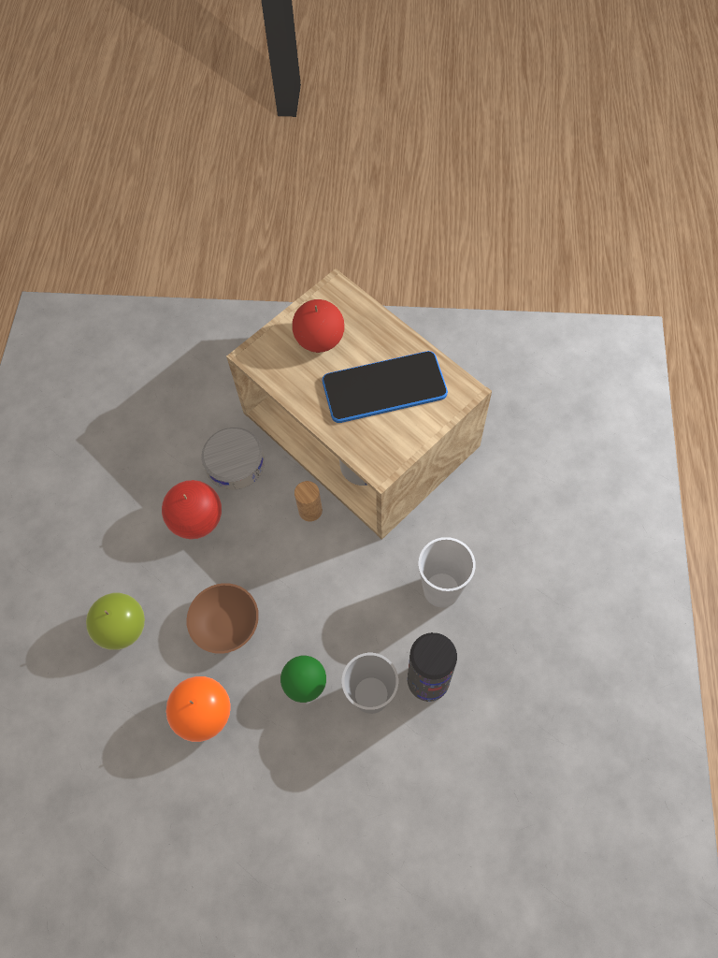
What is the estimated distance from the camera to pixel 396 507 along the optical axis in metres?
1.093

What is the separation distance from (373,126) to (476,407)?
5.889 feet

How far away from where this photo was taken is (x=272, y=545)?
114.2 centimetres

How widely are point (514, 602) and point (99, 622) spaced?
0.528 metres

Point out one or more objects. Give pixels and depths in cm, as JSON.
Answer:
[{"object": "cup", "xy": [445, 570], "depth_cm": 110.4}, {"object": "phone", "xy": [384, 386], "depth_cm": 106.2}]

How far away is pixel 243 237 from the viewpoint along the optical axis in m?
2.387

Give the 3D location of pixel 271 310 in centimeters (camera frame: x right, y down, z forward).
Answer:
(-13.7, -26.4, 131.2)

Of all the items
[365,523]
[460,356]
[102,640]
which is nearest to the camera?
[102,640]

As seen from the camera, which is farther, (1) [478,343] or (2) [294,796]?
(1) [478,343]

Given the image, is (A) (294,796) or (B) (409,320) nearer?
(A) (294,796)

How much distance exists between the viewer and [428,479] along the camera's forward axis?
111.6 centimetres

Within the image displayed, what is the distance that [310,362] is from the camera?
109.1 centimetres

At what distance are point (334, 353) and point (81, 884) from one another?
70.5 centimetres

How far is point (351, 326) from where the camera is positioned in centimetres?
111.4

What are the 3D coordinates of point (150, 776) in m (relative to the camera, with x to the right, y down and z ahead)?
(-0.253, 0.360, 1.018)

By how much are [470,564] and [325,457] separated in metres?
0.278

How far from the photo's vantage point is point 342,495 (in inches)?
45.75

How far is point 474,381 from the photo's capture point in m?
1.072
